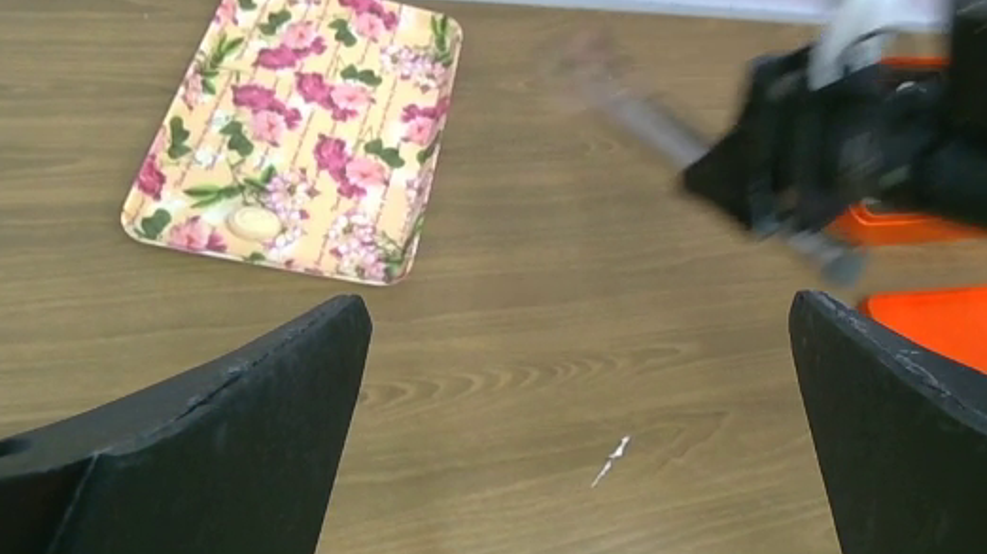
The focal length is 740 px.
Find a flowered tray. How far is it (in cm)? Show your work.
Position in the image: (290, 159)
Edge pixels: (174, 100), (436, 160)
Size in the image = sqrt((436 - 174)^2 + (160 - 100)^2) = 269 px
True size: about 21.4 cm
Distance = focal length * true size / size in the image = 740 * 21.4 / 269 = 58.9 cm
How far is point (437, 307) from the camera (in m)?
0.575
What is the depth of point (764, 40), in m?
0.852
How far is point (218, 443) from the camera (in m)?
0.091
